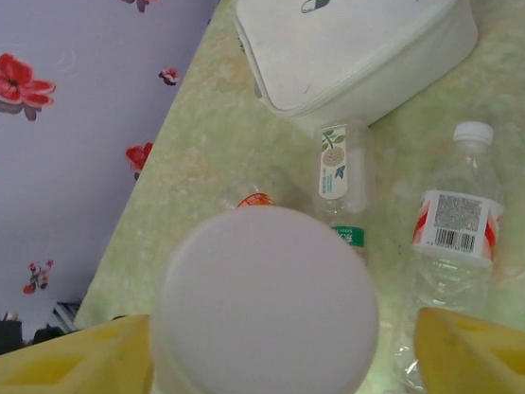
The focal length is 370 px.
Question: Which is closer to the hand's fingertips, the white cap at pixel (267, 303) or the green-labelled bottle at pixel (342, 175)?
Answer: the white cap

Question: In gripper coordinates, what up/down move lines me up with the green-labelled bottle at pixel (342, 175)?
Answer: down by 74 mm

